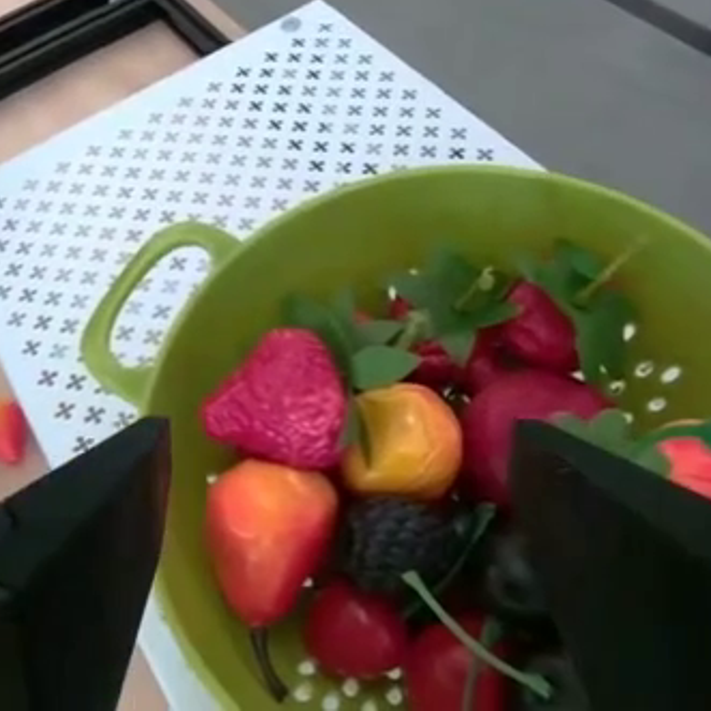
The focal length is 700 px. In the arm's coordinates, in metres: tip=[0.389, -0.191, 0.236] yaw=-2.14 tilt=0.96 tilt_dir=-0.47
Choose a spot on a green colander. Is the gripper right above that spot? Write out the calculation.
Green colander: at (705, 346)
Spot straight below the gripper: (354, 543)
Offset right in the picture ≈ 0.088 m
Offset up in the picture ≈ 0.046 m
Picture right, in the arm's axes = (cos(yaw), sin(yaw)) = (cos(-2.14), sin(-2.14)) = (-0.539, -0.842)
Picture up, in the arm's axes = (-sin(yaw), cos(yaw)) = (0.842, -0.539)
Move = offset right × picture right + offset up × picture up = 0.088 × (-0.539, -0.842) + 0.046 × (0.842, -0.539) = (-0.009, -0.099) m
New position = tip + move = (0.389, -0.191) + (-0.009, -0.099) = (0.380, -0.290) m
Distance to move = √((-0.009)² + (-0.099)²) = 0.099 m
Lined up (within 0.02 m)? 0.099 ≥ 0.02, so no
